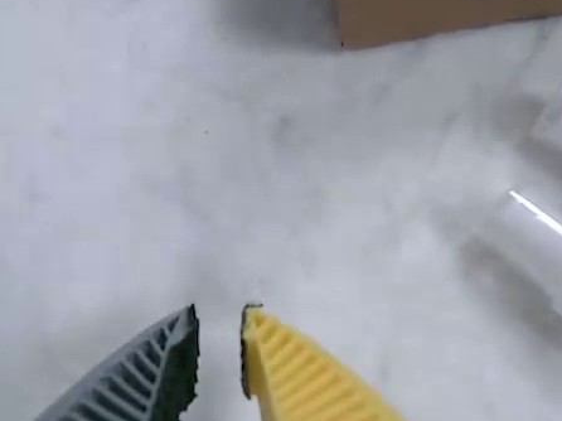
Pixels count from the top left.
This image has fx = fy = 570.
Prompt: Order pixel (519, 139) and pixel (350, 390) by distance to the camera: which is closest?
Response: pixel (350, 390)

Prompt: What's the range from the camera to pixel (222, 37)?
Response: 217 mm

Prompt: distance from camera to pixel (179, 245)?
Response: 195 mm

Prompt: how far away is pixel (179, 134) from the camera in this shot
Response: 208 mm

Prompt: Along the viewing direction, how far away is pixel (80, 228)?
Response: 203 mm

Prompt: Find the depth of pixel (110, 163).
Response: 209 mm

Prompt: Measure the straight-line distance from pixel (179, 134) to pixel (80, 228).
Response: 50 mm

